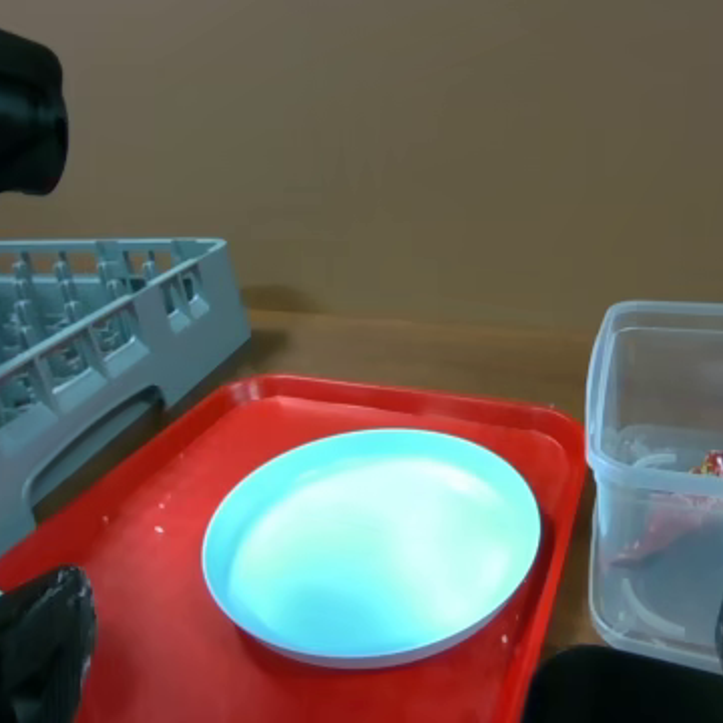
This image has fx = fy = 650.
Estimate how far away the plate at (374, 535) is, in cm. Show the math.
Physical span ~ 18.0 cm
Edges: (203, 549), (537, 549)
Span in the image = 537 - 203 = 334 px
Distance = focal length * physical span / span in the image = 650 * 18.0 / 334 = 35.0 cm
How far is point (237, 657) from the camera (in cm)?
30.9
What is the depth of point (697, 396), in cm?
40.7
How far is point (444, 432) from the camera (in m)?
0.47
